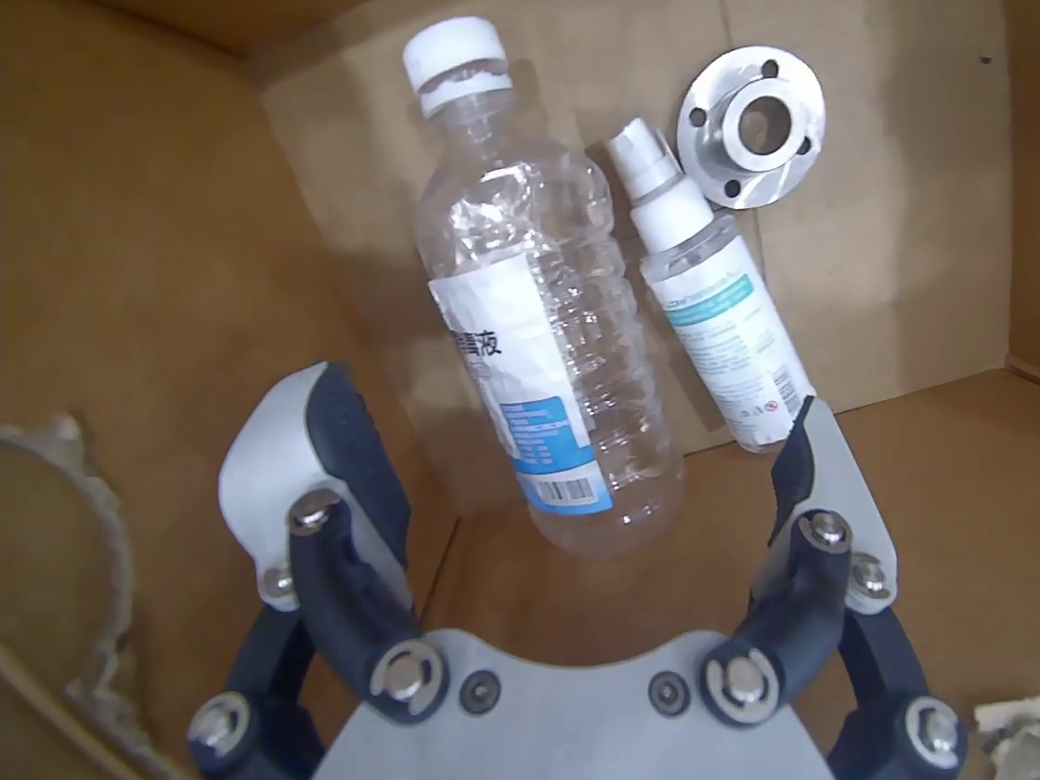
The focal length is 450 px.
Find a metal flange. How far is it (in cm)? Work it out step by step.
Position in the image: (753, 114)
Edge pixels: (700, 74), (802, 176)
Size in the image = √((802 - 700)² + (176 - 74)²) = 144 px
Physical size ≈ 5.4 cm
Distance = focal length × physical size / size in the image = 450 × 5.4 / 144 = 16.9 cm
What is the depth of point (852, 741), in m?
0.064
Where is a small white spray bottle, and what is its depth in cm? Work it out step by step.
Position in the image: (699, 267)
Edge pixels: (662, 307), (751, 258)
Size in the image = √((751 - 662)² + (307 - 258)²) = 102 px
Physical size ≈ 3.6 cm
Distance = focal length × physical size / size in the image = 450 × 3.6 / 102 = 15.9 cm
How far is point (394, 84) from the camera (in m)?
0.164
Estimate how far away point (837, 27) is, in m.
0.162
